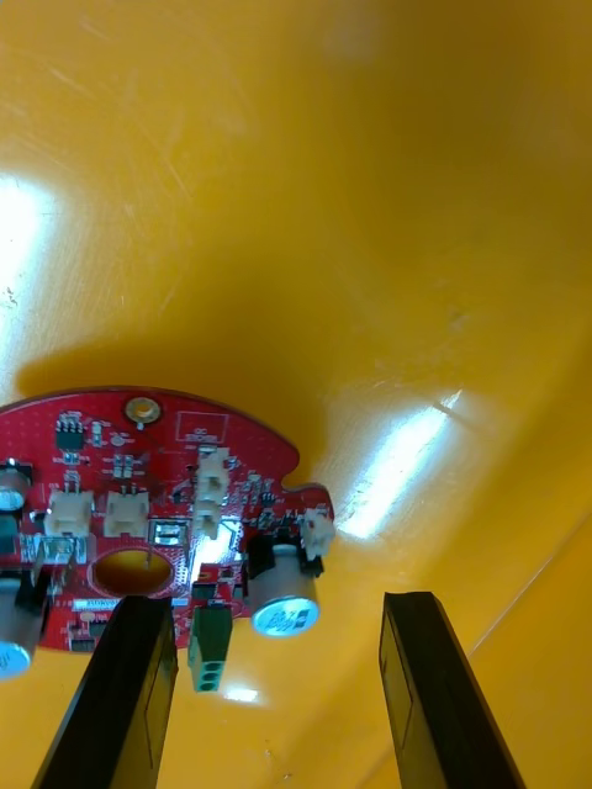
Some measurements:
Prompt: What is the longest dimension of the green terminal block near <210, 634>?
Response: about 0.8 inches

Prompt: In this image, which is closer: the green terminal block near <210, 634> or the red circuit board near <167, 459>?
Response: the red circuit board

